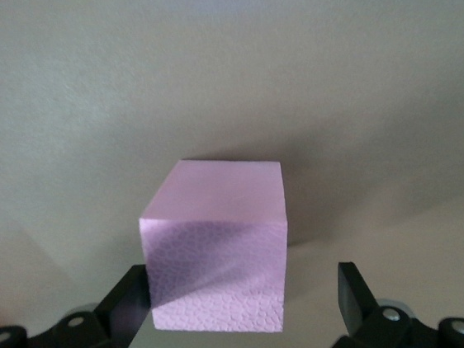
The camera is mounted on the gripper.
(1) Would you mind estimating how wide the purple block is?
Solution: 0.058 m
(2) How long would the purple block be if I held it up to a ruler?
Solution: 0.082 m
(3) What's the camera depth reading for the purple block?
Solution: 0.125 m
